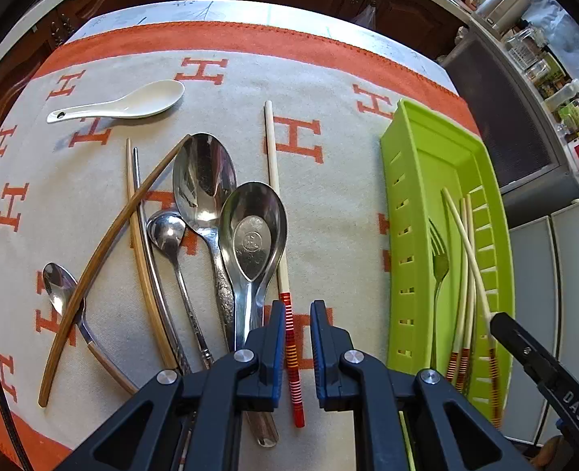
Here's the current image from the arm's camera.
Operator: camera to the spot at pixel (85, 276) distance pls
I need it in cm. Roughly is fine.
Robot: 12 centimeters.
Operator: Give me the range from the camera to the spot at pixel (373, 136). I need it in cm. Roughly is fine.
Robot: 21 centimeters.
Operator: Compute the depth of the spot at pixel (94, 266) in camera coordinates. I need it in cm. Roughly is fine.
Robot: 12 centimeters.
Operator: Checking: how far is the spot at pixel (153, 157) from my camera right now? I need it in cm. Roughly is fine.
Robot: 16 centimeters.
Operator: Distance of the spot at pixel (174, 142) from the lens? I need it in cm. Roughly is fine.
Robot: 16 centimeters.
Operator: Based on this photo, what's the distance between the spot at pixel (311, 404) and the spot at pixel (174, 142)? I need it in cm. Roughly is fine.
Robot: 21 centimeters.
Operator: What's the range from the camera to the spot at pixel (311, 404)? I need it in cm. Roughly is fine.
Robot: 14 centimeters.
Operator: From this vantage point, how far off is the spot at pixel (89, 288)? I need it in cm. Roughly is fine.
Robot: 12 centimeters.
